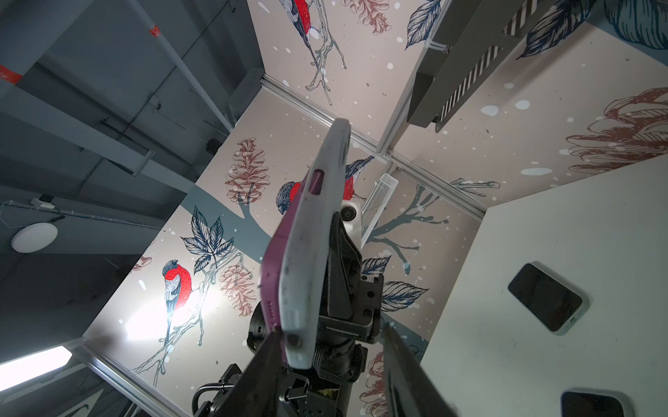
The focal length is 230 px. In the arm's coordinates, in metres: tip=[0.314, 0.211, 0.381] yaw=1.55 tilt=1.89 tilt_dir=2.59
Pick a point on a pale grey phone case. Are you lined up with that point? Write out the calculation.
Pale grey phone case: pixel (310, 270)
Spot straight below the gripper: (333, 339)
Error right in the picture ≈ 0.018 m, ignoring height (the point only appears left of the landing spot because of the viewpoint)
Error up in the picture ≈ -0.019 m, ignoring height (the point only appears above the landing spot because of the viewpoint)
Picture right, in the arm's axes = (cos(yaw), sin(yaw)) = (cos(1.55), sin(1.55)) = (0.021, 1.000)
Picture up, in the arm's axes = (-sin(yaw), cos(yaw)) = (-1.000, 0.021)
Move = error right * picture right + error up * picture up = 0.018 * (0.021, 1.000) + (-0.019) * (-1.000, 0.021) = (0.019, 0.018) m
New position = tip + move = (0.314, 0.211) + (0.019, 0.018) = (0.333, 0.229) m
Distance to move = sqrt(0.019^2 + 0.018^2) = 0.026 m
Lined up (within 0.02 m)? 0.026 >= 0.02, so no
